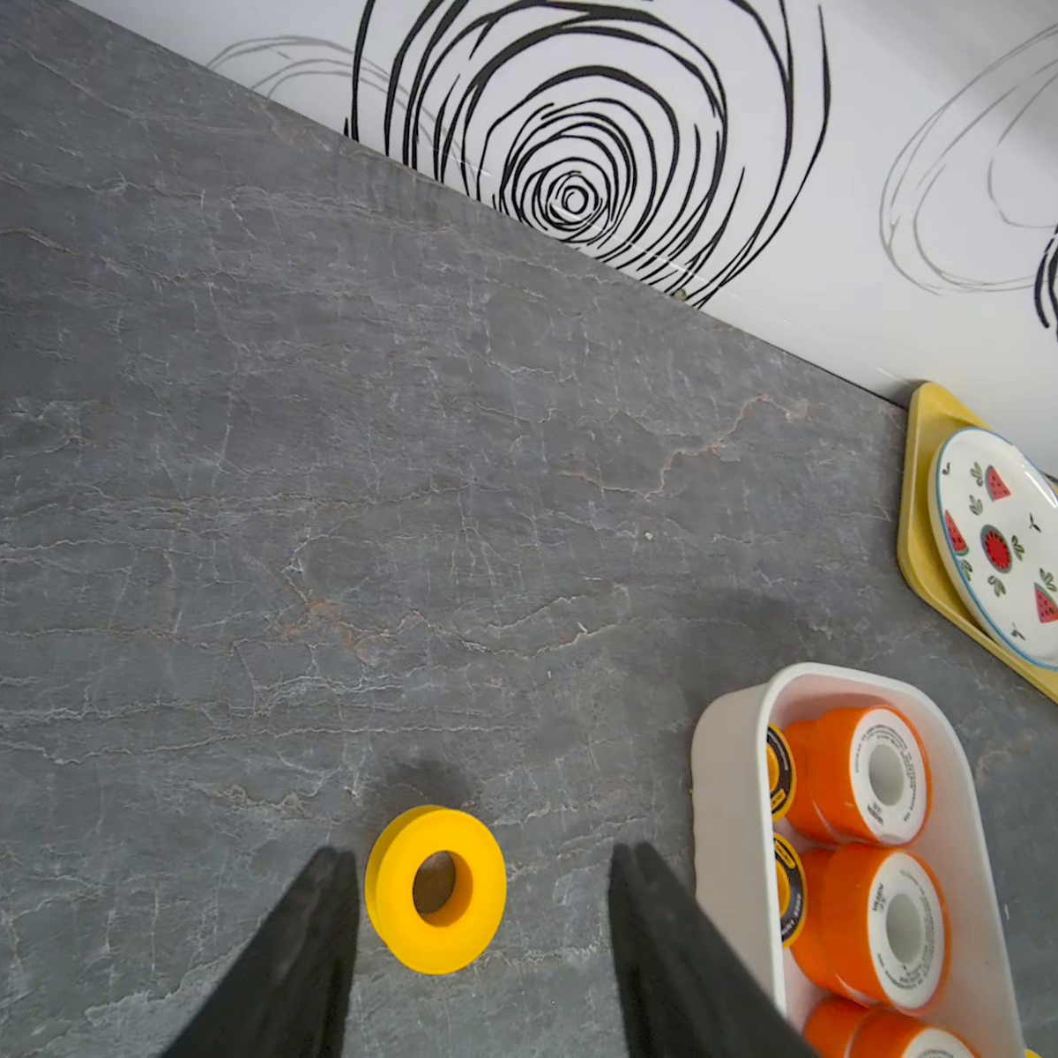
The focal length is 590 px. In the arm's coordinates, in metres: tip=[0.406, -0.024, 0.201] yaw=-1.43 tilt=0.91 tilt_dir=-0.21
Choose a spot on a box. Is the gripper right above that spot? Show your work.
Box: at (735, 815)
Going straight down, the gripper lands at: (306, 810)
Offset right in the image: about 0.203 m
Offset up in the image: about -0.005 m
Image right, in the arm's axes = (cos(yaw), sin(yaw)) = (cos(-1.43), sin(-1.43)) = (0.140, -0.990)
Image up, in the arm's axes = (-sin(yaw), cos(yaw)) = (0.990, 0.140)
Move = offset right * image right + offset up * image up = 0.203 * (0.140, -0.990) + (-0.005) * (0.990, 0.140) = (0.023, -0.202) m
Target = tip + move = (0.406, -0.024) + (0.023, -0.202) = (0.429, -0.226) m
Length of the move = sqrt(0.023^2 + (-0.202)^2) = 0.203 m
Lined up (within 0.02 m)? 0.203 >= 0.02, so no
